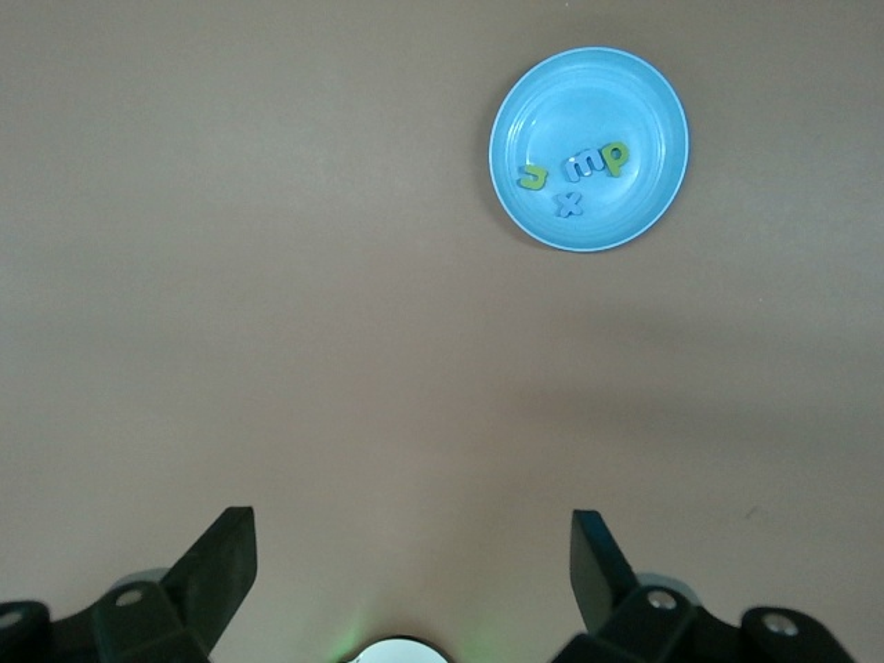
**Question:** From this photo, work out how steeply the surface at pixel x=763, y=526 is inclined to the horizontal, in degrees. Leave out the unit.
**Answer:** 0

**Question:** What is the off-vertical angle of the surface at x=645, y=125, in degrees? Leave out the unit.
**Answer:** 76

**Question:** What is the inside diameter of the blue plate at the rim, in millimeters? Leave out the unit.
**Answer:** 187

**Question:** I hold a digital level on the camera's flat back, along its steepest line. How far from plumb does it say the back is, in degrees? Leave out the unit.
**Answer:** 78

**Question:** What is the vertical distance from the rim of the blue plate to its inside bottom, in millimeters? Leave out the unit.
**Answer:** 19

